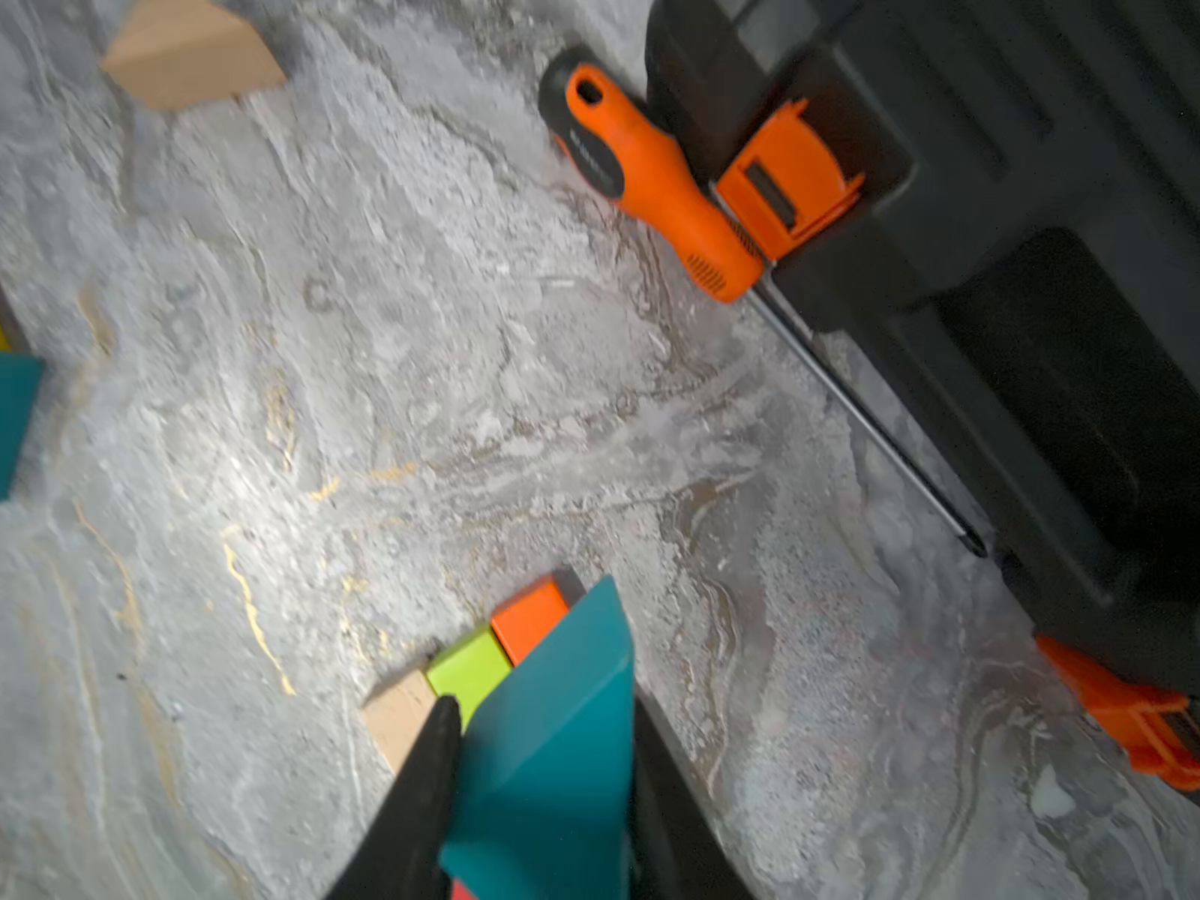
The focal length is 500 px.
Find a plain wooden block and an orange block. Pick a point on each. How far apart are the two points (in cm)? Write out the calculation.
Plain wooden block: at (186, 54), depth ≈ 18.4 cm
Orange block: at (536, 610), depth ≈ 19.8 cm
Gap in the image plane ≈ 23.3 cm
Depth gap = 19.8 − 18.4 = 1.4 cm
Total distance = √(gap in the image plane² + depth gap²) = √(23.3² + 1.4²) = 23.3 cm
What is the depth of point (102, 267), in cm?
20.5
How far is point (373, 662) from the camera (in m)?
0.209
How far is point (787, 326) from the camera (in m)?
0.215
